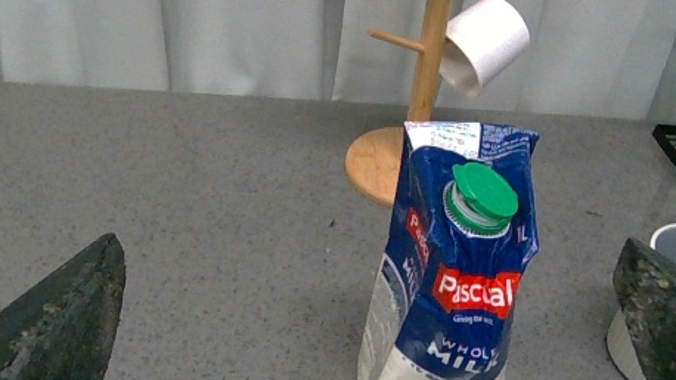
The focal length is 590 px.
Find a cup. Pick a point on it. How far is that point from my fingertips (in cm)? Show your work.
Where the fingertips would meet: at (370, 257), depth ≈ 10.2 cm
Cup: at (486, 36), depth ≈ 51.2 cm
Ahead = object depth − fingertip depth = 51.2 − 10.2 = 41.0 cm
Right of the fingertips ≈ 14.3 cm
Down from the fingertips ≈ -11.7 cm
Straight-line distance = √(ahead² + right² + down²) = √(41.0² + 14.3² + (-11.7)²) = 45.0 cm
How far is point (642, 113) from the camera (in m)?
0.720
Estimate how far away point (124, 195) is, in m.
0.547
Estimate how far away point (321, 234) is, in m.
0.516
